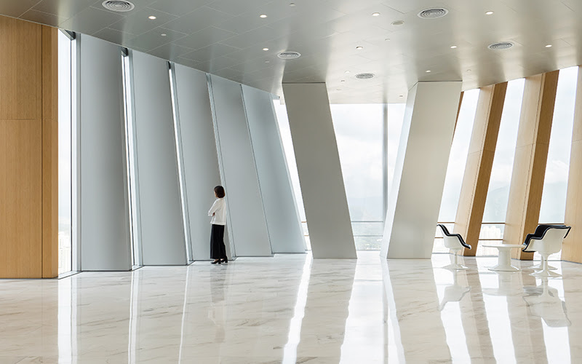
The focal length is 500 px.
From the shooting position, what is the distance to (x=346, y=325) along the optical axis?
14.3 ft

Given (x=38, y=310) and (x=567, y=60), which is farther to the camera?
(x=567, y=60)

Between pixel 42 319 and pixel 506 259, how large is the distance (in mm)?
7460

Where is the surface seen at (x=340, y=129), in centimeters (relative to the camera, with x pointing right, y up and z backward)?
(131, 139, -1343)

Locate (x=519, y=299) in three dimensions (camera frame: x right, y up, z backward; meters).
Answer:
(2.64, -1.36, -5.81)

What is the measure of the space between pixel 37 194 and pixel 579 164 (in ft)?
33.8

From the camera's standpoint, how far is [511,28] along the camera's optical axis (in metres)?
7.45

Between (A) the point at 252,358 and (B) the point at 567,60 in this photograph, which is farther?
(B) the point at 567,60

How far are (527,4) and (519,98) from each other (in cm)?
611

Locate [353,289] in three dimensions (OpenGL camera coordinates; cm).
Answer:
(81, -140, -656)

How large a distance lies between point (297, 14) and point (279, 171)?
21.8 feet

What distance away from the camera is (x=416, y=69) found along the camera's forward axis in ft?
31.8

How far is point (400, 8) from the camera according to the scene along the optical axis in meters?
6.70

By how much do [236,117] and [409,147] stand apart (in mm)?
4134

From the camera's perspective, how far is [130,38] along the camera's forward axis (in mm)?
7648

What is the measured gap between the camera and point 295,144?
425 inches

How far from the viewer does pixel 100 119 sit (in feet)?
27.7

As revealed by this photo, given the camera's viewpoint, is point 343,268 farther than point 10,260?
Yes

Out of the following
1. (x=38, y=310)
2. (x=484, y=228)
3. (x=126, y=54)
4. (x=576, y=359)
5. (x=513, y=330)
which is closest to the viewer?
(x=576, y=359)

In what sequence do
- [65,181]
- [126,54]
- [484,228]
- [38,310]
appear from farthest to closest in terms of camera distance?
[484,228]
[126,54]
[65,181]
[38,310]

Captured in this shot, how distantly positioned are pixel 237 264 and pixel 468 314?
5.77m

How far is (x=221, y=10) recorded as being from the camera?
670 centimetres

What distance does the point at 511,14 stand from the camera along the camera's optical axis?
272 inches
